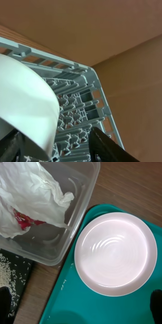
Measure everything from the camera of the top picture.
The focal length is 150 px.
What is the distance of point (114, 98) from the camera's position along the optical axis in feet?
2.47

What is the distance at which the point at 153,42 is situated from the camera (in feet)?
2.25

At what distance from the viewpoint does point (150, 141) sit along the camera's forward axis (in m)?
0.67

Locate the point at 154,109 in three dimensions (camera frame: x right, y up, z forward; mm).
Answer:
(303, -118, 671)

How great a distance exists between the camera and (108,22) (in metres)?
0.48

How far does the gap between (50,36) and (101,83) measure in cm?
41.2

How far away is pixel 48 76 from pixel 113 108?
0.46 metres

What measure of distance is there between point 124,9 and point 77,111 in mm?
338

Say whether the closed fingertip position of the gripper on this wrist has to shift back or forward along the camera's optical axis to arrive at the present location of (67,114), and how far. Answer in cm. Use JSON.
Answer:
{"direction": "forward", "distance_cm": 32.8}

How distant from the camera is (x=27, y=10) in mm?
342

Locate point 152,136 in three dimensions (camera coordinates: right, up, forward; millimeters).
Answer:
(295, -231, 666)

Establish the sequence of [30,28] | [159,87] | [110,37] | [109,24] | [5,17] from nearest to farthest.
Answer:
[5,17]
[30,28]
[109,24]
[110,37]
[159,87]

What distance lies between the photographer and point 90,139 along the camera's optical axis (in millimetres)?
94

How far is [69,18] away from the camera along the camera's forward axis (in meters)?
0.41

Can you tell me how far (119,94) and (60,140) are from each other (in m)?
0.46

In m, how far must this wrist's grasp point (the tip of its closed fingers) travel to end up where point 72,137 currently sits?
0.33

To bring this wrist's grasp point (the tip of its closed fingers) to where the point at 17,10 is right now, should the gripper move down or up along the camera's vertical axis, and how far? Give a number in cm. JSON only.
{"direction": "up", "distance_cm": 20.5}

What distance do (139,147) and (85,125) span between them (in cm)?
35.9

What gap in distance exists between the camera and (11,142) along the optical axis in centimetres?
6.6

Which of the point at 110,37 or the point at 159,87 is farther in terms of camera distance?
the point at 159,87

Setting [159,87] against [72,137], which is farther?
[159,87]

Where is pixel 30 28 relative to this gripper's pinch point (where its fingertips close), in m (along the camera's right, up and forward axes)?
(-0.127, 0.185, 0.306)

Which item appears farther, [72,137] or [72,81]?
[72,81]

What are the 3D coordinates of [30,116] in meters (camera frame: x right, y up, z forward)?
(-0.035, -0.024, 0.096)

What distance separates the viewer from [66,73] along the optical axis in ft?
1.41

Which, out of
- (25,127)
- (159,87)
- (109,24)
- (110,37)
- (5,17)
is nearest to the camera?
(25,127)

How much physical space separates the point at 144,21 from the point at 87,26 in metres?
0.20
